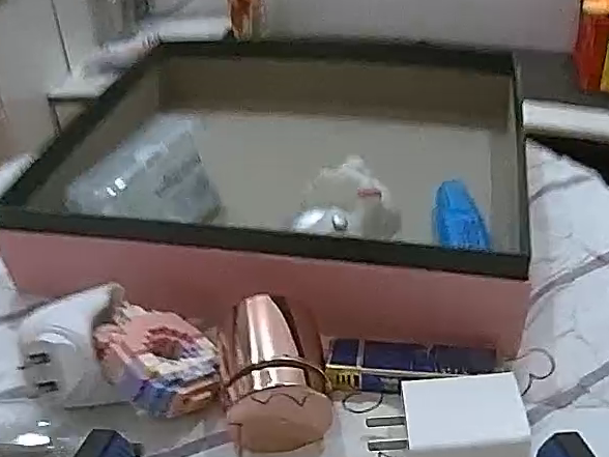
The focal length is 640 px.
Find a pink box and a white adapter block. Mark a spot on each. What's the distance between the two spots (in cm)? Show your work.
Pink box: pixel (270, 111), depth ≈ 47.6 cm
White adapter block: pixel (466, 425), depth ≈ 24.2 cm
Difference across the image ≈ 20.9 cm
Depth difference = 47.6 - 24.2 = 23.4 cm
Distance = sqrt(difference across the image^2 + depth difference^2) = sqrt(20.9^2 + 23.4^2) = 31.4 cm
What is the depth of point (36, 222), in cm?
30.5
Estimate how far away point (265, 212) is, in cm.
37.9
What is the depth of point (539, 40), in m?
1.324
